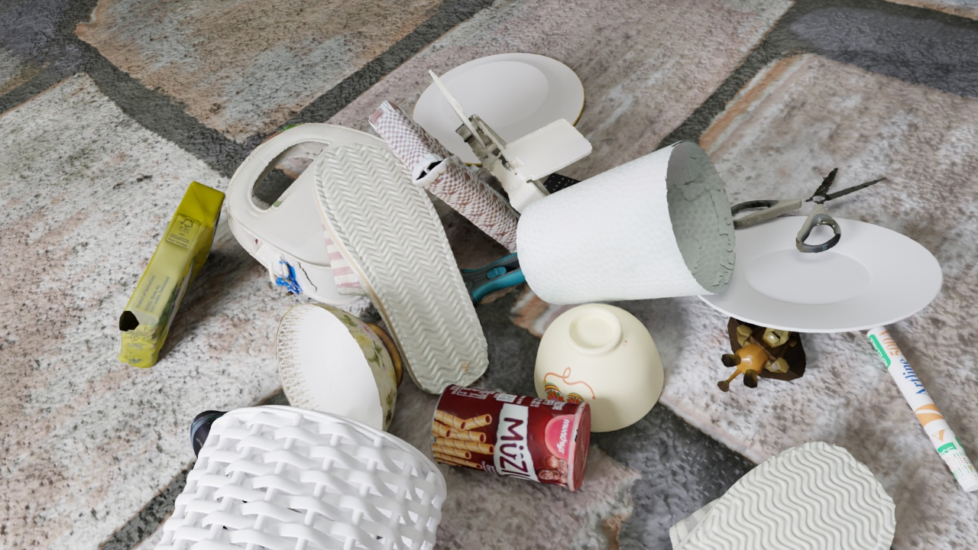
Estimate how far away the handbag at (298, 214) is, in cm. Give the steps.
Endpoints: (321, 123), (323, 303)
True size ≈ 20.0 cm
Size in the image = sqrt((323 - 321)^2 + (303 - 123)^2) = 180 px
Focal length ≈ 700 px
Distance from the camera = focal length * true size / size in the image = 700 * 20.0 / 180 = 77.8 cm
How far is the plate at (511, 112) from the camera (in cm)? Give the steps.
Endpoints: (426, 132), (575, 73)
True size ≈ 20.9 cm
Size in the image = sqrt((575 - 426)^2 + (132 - 73)^2) = 160 px
Distance from the camera = focal length * true size / size in the image = 700 * 20.9 / 160 = 91.4 cm
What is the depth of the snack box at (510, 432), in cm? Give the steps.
Endpoints: (432, 427), (589, 448)
True size ≈ 13.2 cm
Size in the image = sqrt((589 - 432)^2 + (448 - 427)^2) = 158 px
Distance from the camera = focal length * true size / size in the image = 700 * 13.2 / 158 = 58.5 cm
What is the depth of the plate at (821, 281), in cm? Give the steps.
Endpoints: (699, 297), (928, 305)
True size ≈ 20.7 cm
Size in the image = sqrt((928 - 699)^2 + (305 - 297)^2) = 229 px
Distance from the camera = focal length * true size / size in the image = 700 * 20.7 / 229 = 63.3 cm
